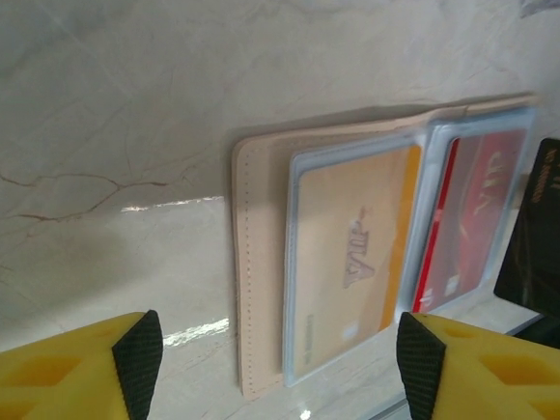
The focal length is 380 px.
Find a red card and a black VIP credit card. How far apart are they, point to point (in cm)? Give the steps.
Red card: at (482, 161), depth ≈ 15.6 cm
Black VIP credit card: at (545, 277), depth ≈ 17.5 cm
Difference in the image plane ≈ 6.6 cm
Depth difference = 17.5 − 15.6 = 1.9 cm
Straight-line distance = √(difference in the image plane² + depth difference²) = √(6.6² + 1.9²) = 6.9 cm
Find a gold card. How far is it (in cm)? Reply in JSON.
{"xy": [351, 219], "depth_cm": 13.0}
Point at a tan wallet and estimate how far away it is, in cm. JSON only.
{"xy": [261, 158], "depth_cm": 11.3}
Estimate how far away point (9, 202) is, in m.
0.08
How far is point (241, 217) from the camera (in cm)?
11.8
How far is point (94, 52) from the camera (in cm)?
8.1
